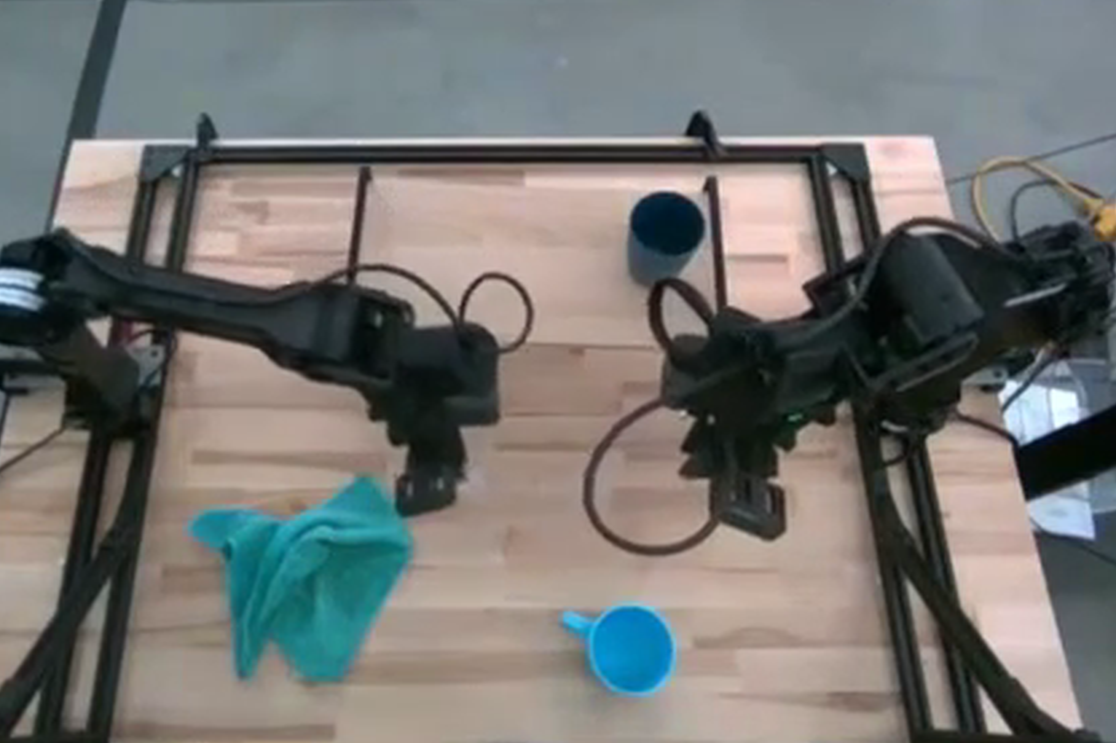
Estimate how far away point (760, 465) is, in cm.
60.5
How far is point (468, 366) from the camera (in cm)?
68.8
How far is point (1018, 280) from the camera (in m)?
0.539
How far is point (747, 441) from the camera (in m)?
0.617
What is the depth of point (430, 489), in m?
0.739
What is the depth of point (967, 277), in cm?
50.3
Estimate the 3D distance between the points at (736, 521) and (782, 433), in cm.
7.3
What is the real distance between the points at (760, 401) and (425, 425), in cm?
35.1
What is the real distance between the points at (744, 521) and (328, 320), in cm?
33.8
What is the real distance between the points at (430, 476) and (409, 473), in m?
0.023
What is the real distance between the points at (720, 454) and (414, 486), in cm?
27.0
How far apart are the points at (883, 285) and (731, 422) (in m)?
0.149
